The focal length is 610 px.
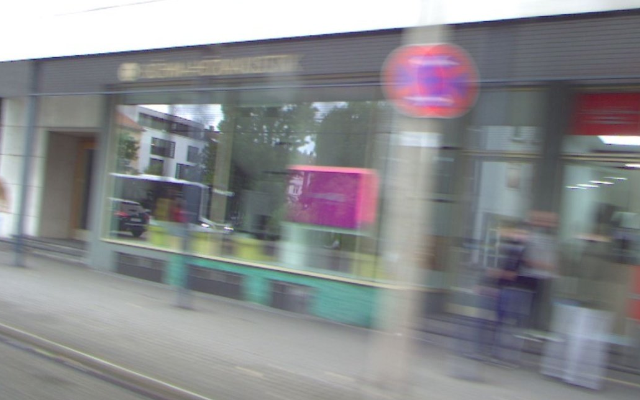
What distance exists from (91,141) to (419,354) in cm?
1128

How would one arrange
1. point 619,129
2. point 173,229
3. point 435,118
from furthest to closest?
point 173,229, point 619,129, point 435,118

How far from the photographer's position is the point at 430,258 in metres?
11.0

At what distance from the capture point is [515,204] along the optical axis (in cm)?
1057

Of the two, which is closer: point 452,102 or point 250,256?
point 452,102

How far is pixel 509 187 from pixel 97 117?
9.28 m

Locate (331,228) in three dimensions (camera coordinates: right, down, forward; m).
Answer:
(0.20, 0.45, 9.77)

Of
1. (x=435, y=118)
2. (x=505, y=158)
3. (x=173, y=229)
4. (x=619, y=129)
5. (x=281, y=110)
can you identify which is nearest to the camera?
(x=435, y=118)

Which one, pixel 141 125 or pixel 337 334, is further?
pixel 141 125

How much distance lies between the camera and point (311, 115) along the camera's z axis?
1101 cm

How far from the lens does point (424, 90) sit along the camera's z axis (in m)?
5.02

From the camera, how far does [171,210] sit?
582 inches

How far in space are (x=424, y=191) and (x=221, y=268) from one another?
4.73 m

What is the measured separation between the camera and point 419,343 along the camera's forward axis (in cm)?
802

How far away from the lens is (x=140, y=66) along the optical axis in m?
10.9

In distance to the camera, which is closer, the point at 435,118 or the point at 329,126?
the point at 435,118

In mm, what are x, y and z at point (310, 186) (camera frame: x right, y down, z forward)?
(-139, -211, 9907)

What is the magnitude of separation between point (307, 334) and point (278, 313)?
1.51 metres

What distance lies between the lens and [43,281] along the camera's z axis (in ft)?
33.4

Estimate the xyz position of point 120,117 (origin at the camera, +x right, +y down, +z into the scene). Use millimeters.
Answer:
(-3934, -1559, 12773)

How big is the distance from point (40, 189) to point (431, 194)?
940 centimetres

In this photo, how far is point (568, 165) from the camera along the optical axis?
830cm

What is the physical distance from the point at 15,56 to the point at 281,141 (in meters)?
5.13
